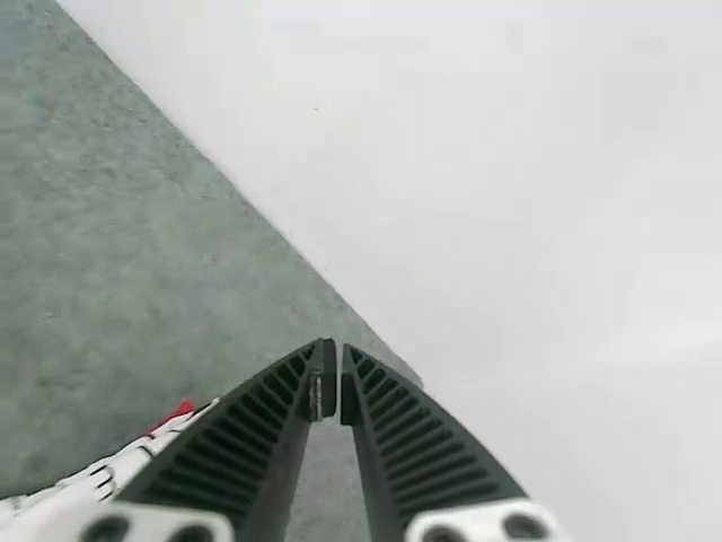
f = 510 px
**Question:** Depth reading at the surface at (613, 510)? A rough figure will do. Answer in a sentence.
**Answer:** Along the camera's viewing axis, the surface at (613, 510) is 733 mm out.

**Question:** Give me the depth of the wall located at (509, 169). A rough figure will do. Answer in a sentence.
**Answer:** The wall located at (509, 169) is at a depth of 474 mm.

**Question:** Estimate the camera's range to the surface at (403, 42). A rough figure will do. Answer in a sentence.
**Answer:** Relative to the camera, the surface at (403, 42) sits at a depth of 434 mm.

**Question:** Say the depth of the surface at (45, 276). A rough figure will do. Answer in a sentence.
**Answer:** The distance from the camera to the surface at (45, 276) is 355 mm.

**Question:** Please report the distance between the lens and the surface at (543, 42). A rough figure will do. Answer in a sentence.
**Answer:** In camera coordinates, the surface at (543, 42) has a depth of 403 mm.

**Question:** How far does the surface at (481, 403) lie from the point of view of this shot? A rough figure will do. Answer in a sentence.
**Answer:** The camera is separated from the surface at (481, 403) by 670 mm.

